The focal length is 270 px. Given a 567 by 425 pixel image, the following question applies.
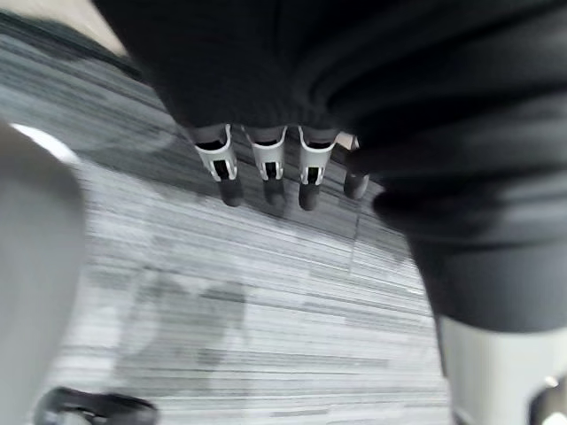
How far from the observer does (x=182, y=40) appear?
6.2cm

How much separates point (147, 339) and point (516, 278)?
0.54 meters

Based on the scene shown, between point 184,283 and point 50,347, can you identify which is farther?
point 184,283

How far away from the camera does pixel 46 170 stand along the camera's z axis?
0.11m

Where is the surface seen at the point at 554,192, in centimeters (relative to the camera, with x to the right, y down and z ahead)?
(5.0, -0.5, 5.0)

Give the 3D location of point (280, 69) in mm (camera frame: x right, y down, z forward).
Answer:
(-2, -36, 63)

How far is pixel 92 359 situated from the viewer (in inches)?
17.24

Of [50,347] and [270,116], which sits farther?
[50,347]

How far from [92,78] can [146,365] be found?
0.49 m

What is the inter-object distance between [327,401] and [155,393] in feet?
1.17

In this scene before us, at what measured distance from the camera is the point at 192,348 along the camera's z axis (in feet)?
1.62

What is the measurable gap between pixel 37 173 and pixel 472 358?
0.16 m

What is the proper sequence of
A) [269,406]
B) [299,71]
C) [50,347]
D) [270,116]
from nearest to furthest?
[299,71] < [270,116] < [50,347] < [269,406]

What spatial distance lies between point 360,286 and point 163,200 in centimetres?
46.3

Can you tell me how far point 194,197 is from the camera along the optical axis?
496 millimetres

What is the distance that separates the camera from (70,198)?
116 millimetres

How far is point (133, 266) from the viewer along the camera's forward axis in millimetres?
460

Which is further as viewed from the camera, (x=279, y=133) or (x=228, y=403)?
(x=228, y=403)

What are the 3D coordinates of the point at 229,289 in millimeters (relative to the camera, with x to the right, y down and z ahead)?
(-116, 131, 513)

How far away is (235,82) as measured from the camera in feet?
0.24

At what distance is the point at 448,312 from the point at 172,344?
1.705ft

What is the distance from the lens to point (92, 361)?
0.44 metres

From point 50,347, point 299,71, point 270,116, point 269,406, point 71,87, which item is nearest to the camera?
point 299,71
